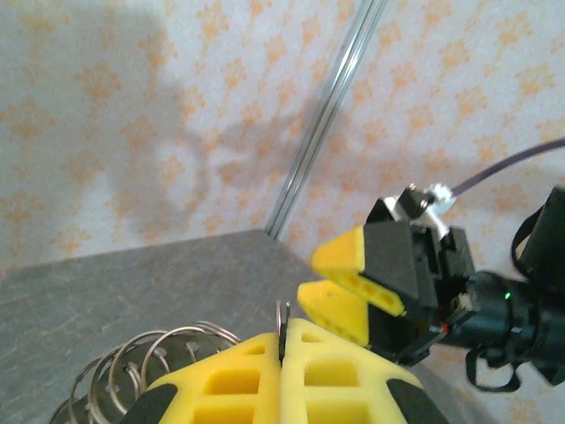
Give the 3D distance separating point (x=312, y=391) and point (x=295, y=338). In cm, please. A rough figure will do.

2 cm

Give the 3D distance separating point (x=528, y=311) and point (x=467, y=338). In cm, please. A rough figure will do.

5 cm

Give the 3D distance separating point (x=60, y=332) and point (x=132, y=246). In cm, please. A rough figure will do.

22 cm

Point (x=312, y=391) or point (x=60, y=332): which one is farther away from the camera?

Point (x=60, y=332), it's more distant.

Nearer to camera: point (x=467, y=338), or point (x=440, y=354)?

Point (x=467, y=338) is in front.

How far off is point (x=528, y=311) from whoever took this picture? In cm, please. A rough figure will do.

That's 23 cm.

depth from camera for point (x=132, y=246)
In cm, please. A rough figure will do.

I'd say 64 cm.

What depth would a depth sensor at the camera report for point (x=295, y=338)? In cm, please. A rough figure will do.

The depth is 8 cm.

